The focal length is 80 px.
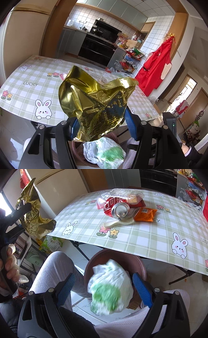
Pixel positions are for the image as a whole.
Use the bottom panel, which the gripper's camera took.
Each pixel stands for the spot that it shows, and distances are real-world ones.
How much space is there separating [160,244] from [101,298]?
23.8 cm

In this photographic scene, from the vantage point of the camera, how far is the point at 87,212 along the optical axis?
38.9 centimetres

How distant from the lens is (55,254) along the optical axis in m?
0.334

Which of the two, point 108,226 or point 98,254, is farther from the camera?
point 98,254

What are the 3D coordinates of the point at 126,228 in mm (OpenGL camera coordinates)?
(77, 84, -262)

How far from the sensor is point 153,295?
6.3cm

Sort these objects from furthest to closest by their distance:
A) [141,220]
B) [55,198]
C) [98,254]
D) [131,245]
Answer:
[55,198], [98,254], [141,220], [131,245]

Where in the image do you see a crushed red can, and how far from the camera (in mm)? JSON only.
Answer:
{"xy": [115, 206], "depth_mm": 219}

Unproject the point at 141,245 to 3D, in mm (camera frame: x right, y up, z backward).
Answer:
(110, 18, -215)

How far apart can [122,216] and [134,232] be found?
0.220 ft

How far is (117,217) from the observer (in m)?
0.248

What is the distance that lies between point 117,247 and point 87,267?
182 mm

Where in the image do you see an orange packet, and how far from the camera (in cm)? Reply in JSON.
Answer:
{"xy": [145, 214], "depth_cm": 26.2}

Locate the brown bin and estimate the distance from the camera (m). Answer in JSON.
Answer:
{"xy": [141, 265], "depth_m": 0.299}

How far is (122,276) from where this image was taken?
226 mm

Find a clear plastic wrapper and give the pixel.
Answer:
(124, 193)

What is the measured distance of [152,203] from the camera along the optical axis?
308 millimetres

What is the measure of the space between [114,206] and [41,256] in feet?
4.252

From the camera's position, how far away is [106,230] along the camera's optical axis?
27.8 centimetres

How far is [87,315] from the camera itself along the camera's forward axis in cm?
55.4

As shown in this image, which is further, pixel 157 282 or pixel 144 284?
pixel 157 282

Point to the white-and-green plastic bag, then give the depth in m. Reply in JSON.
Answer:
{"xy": [110, 289], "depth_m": 0.202}
